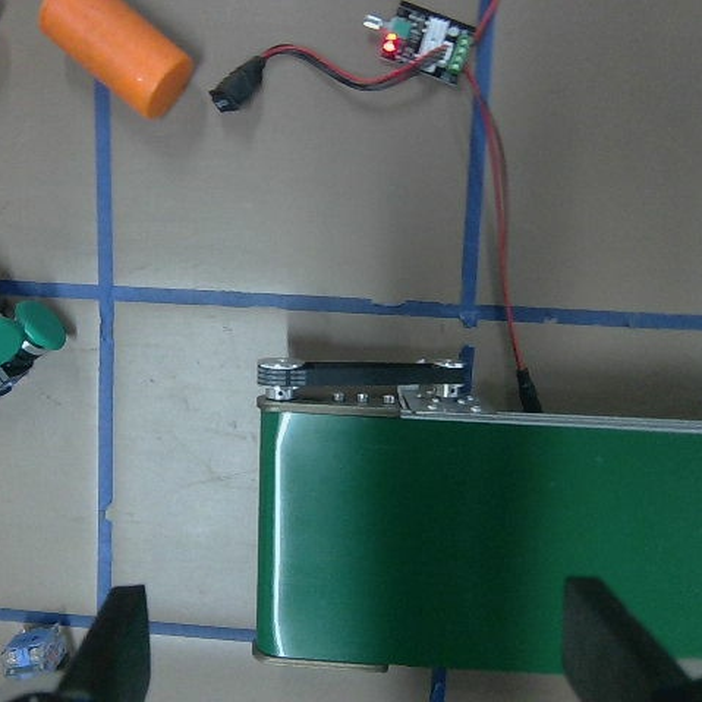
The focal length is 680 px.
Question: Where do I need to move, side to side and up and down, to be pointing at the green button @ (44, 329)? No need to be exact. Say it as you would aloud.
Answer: Seventeen centimetres left, four centimetres up

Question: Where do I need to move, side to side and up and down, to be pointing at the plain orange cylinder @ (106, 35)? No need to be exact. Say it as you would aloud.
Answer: Twelve centimetres left, twenty-one centimetres up

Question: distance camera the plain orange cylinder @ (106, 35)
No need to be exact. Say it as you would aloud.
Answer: Thirty-nine centimetres

